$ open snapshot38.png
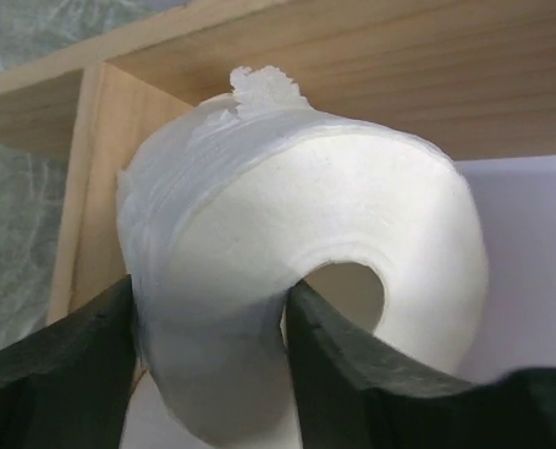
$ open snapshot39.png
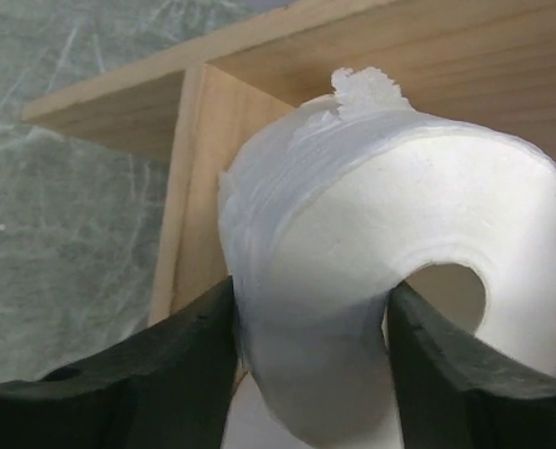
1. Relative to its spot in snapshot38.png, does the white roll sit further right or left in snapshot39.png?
right
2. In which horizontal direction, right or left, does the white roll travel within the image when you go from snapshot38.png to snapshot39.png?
right
